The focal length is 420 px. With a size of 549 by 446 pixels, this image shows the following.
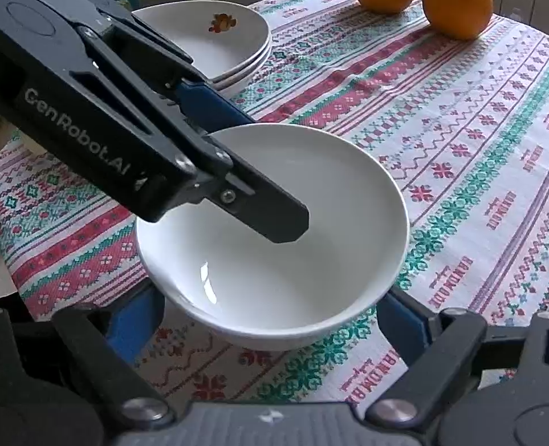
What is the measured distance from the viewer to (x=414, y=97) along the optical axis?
32.8 cm

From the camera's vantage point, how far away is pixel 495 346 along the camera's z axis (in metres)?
0.086

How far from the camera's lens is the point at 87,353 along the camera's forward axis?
0.073 m

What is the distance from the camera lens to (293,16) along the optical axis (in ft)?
1.474

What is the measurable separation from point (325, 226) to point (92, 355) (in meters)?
0.122

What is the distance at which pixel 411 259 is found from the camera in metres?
0.223

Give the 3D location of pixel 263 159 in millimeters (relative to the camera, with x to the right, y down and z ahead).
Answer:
(-5, -28, 186)

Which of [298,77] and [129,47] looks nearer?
[129,47]

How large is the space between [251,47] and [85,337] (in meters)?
0.324

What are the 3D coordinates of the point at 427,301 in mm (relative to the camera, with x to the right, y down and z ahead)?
(77, 41, 204)

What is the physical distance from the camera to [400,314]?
120 mm

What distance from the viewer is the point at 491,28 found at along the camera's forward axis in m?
0.428

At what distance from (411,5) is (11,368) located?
0.560 metres

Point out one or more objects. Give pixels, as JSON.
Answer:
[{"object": "bowl", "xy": [286, 254]}]

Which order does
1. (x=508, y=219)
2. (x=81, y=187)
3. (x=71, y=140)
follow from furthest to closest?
(x=81, y=187) > (x=508, y=219) > (x=71, y=140)

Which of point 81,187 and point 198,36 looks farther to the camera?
point 198,36

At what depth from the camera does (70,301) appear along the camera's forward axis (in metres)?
0.208

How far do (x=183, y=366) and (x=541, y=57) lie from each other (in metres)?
0.471
